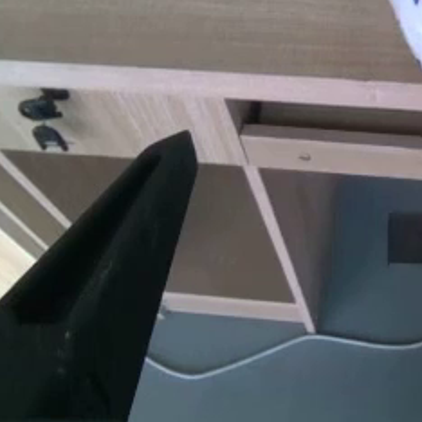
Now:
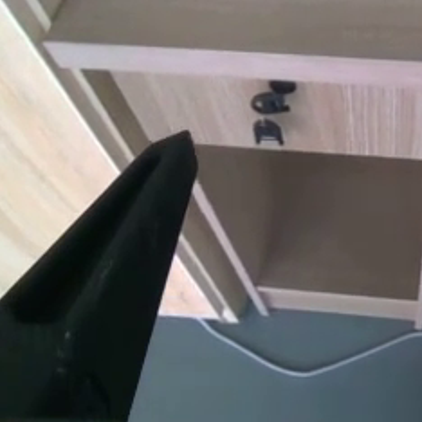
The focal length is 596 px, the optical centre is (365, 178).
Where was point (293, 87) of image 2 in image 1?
[65, 94]
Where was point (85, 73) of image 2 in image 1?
out of view
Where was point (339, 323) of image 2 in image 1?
[233, 326]
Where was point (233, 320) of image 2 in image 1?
hidden
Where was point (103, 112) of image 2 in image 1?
out of view
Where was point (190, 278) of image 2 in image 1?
hidden
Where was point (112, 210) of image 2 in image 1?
on the gripper
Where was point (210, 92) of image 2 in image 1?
out of view
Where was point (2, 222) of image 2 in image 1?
out of view
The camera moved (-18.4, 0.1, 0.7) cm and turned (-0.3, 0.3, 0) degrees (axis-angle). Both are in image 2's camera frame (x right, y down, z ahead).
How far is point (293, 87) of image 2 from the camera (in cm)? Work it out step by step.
In image 1: (65, 94)
Lens distortion: small
Corrected for the turn = (65, 94) rotated by (0.3, -0.3, 0) degrees = (61, 91)
Parallax in x = 61 − 293 = -232 px
Pixels from centre = 61 − 365 = -304 px
Depth = (focal length × move right − pixels from centre × move ahead) / parallax = (596 × (-18.4) − (-304) × 0.7) / (-232) = (-10966.4 − (-212.8)) / (-232) = -10753.6 / (-232) = 46.4 cm
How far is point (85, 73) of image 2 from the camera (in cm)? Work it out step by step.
In image 1: out of view, so can't triangulate
Estimated depth ≈ 47.1 cm
